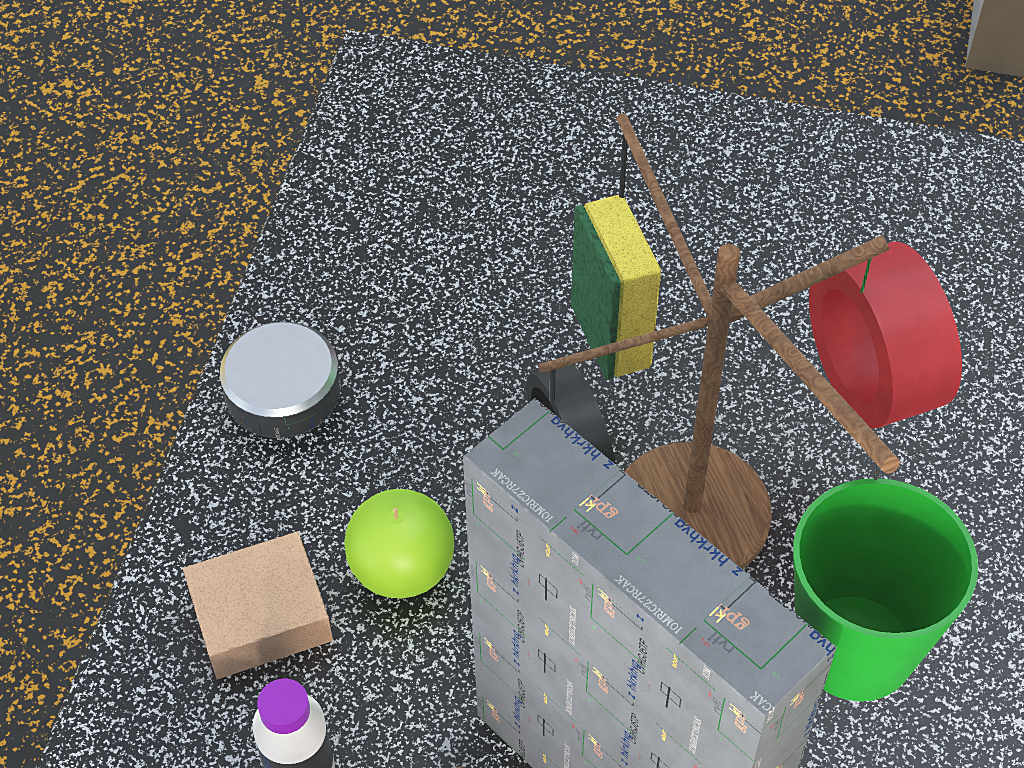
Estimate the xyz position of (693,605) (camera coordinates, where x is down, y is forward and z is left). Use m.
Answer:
(0.106, 0.841, -0.087)

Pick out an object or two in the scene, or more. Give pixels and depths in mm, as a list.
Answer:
- sponge (614, 283): 1128 mm

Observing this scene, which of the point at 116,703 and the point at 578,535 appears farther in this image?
the point at 116,703

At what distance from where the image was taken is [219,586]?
116.3 cm

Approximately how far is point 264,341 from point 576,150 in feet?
1.05

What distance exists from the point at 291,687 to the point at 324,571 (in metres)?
0.17

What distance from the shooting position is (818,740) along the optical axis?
113.4 cm

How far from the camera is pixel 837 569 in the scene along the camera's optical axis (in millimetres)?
930

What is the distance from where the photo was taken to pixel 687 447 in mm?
1249

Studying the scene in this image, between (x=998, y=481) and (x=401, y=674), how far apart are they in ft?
1.46

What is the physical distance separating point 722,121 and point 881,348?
42.5cm

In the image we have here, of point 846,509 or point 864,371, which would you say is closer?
point 846,509

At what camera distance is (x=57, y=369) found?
7.581 ft

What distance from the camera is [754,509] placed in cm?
121.9

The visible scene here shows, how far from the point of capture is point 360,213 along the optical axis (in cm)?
139.6

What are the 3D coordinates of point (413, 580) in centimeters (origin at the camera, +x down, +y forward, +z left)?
(12.9, 115.5, 6.5)

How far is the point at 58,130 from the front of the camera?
8.395ft

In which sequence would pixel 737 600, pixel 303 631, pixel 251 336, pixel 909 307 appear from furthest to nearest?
pixel 251 336 > pixel 303 631 > pixel 909 307 > pixel 737 600
